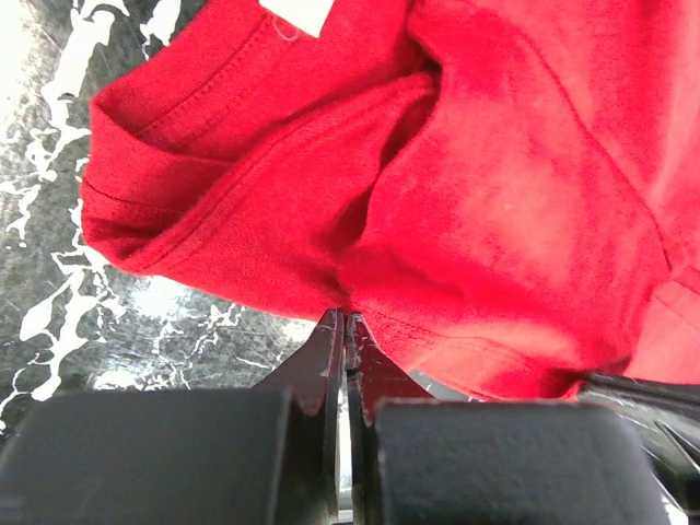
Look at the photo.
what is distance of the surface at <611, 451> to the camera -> 0.032 meters
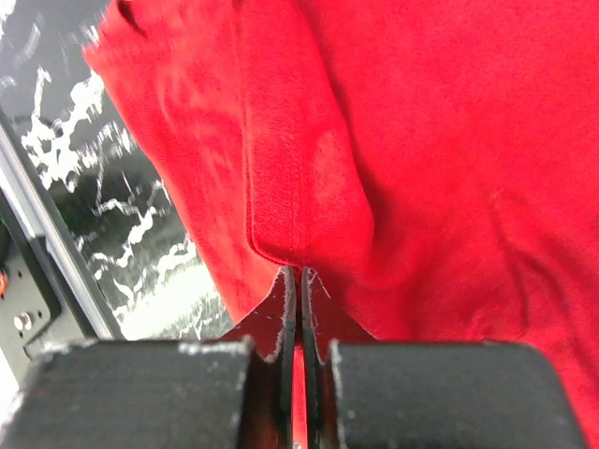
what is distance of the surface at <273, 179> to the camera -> 0.157 meters
